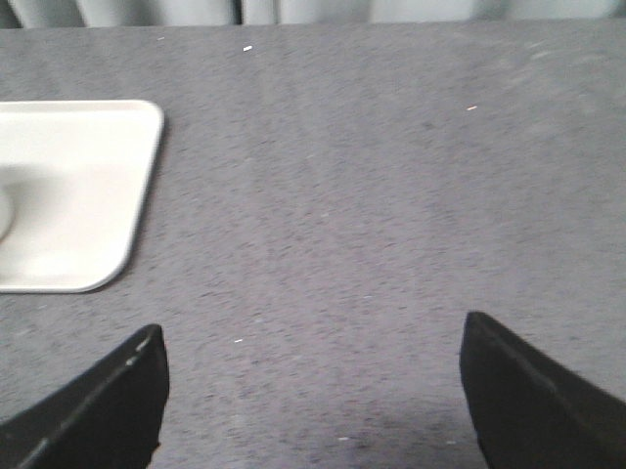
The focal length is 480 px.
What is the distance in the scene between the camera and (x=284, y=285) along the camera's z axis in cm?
37.3

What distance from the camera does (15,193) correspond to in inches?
17.19

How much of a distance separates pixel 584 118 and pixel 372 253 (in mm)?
268

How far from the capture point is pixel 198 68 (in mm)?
547

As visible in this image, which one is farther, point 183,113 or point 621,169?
point 183,113

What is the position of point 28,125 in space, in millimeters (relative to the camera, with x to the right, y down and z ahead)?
(-284, -99, 492)

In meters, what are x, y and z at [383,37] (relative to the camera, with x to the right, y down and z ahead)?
(0.088, -0.220, 0.574)

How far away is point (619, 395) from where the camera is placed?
1.034 feet

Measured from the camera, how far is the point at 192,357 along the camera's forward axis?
340mm

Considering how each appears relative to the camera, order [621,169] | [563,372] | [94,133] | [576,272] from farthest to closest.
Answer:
[94,133]
[621,169]
[576,272]
[563,372]

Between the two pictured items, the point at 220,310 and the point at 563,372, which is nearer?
the point at 563,372

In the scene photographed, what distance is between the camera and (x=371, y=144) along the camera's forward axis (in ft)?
1.526

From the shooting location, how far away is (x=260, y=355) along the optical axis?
0.340m

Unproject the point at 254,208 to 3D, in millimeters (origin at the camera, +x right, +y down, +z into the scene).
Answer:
(-48, -13, 421)

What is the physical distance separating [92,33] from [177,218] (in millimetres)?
330

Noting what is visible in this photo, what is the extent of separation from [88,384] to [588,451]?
79mm

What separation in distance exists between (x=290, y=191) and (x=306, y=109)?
0.112 metres

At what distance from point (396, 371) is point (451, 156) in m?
0.217

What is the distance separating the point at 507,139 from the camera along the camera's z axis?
463 mm

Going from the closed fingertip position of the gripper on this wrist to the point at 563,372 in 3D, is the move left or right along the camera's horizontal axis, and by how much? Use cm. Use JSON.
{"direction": "right", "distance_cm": 4.2}

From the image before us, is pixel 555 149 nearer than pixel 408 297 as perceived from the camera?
No

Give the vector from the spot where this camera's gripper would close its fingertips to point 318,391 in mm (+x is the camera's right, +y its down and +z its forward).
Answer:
(3, 81, 207)

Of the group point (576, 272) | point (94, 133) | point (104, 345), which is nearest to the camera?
point (104, 345)

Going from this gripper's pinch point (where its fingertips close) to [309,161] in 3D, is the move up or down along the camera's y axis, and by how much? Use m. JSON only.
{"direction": "up", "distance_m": 0.090}

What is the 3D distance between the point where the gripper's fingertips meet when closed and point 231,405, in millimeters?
228

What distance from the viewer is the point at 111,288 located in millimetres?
376

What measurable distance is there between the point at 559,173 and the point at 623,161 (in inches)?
2.44
